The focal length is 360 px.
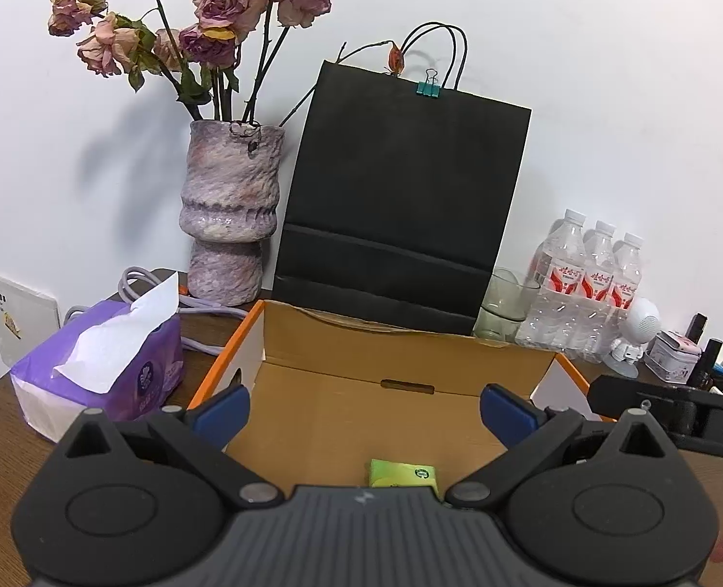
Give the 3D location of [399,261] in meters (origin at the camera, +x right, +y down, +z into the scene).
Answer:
(0.045, -0.037, 0.421)

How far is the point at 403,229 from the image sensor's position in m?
0.41

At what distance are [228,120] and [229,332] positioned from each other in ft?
0.83

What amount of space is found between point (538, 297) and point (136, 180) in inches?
26.78

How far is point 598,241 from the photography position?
1.536ft

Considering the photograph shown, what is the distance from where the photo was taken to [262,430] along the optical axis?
278 mm

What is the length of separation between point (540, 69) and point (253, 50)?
1.396ft

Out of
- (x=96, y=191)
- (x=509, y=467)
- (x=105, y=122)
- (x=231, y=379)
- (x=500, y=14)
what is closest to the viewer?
(x=509, y=467)

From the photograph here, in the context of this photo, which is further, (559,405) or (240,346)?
(559,405)

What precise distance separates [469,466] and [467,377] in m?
0.11

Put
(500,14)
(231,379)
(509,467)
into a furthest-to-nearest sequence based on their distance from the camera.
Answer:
(500,14)
(231,379)
(509,467)

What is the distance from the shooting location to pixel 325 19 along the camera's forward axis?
0.41m

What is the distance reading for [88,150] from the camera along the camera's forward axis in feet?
1.64

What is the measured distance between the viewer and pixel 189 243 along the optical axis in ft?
1.80

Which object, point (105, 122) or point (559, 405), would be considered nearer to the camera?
point (559, 405)

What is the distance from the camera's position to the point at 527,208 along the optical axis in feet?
1.62

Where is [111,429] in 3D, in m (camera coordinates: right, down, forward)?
(-0.064, 0.034, 0.071)

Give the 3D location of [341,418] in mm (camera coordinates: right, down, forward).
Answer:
(-18, 113, 314)

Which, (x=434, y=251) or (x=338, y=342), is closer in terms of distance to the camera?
(x=338, y=342)

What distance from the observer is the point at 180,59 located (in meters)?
0.33

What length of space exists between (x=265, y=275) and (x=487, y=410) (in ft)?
1.44

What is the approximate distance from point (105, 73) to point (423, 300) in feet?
1.48

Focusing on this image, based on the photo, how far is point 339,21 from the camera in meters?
0.41
